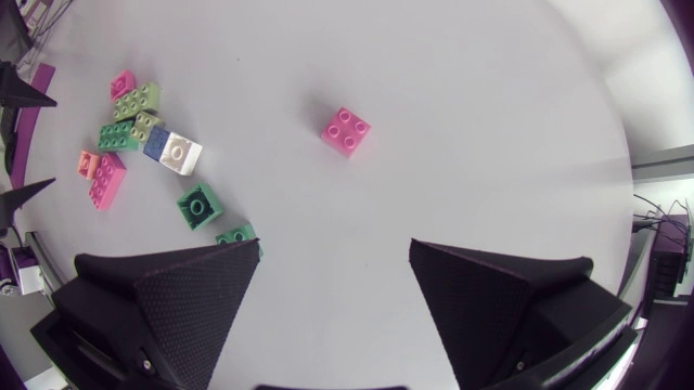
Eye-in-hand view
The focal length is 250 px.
To set a cup down right next to the square green brick located at [148, 120], which side of the image should it go on, right or left?
Answer: left
If the square green brick located at [148, 120] and the small pink brick located at [343, 134] traded places in a tray, with the small pink brick located at [343, 134] moving to where the square green brick located at [148, 120] is, which way in the image would the small pink brick located at [343, 134] move, left or right?
Answer: left
If a person described the small green brick located at [138, 101] as being to the left of the small pink brick located at [343, 134] here, did they get it right?
Answer: yes
Is the claim 'the small green brick located at [138, 101] is not on the right side of the photo' correct?
Answer: yes
